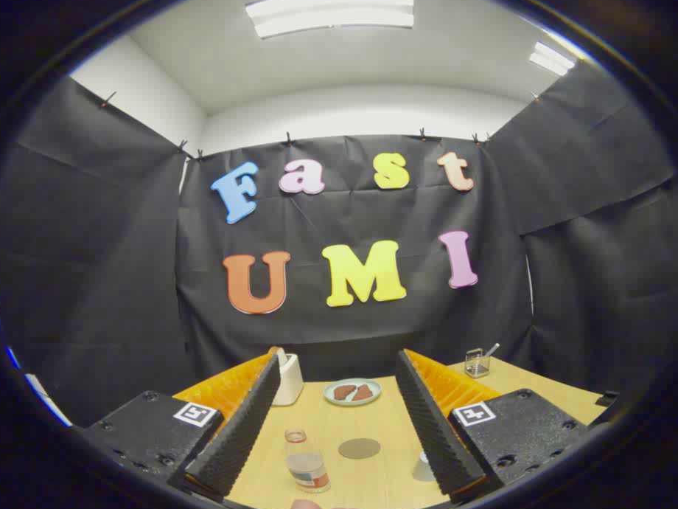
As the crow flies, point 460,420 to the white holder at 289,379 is 71.3 cm.
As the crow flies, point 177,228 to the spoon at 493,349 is 155.1 cm.
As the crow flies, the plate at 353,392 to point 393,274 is 60.6 cm.
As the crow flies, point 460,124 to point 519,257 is 134.9 cm.
